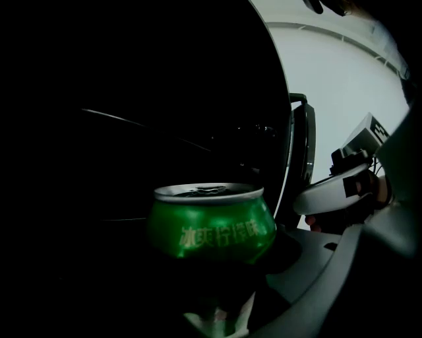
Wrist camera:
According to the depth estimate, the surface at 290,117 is 0.18m from the camera.
